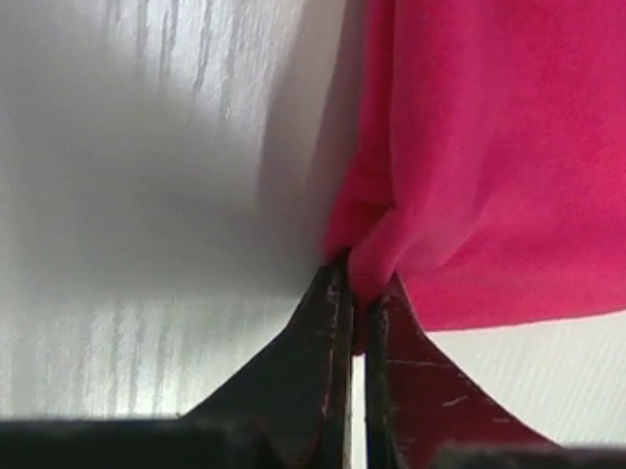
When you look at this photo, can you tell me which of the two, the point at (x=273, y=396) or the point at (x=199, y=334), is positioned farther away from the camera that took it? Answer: The point at (x=199, y=334).
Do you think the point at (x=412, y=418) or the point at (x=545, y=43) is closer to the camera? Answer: The point at (x=412, y=418).
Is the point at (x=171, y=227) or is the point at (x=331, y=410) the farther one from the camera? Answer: The point at (x=171, y=227).
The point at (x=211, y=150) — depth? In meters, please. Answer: 0.120 meters.
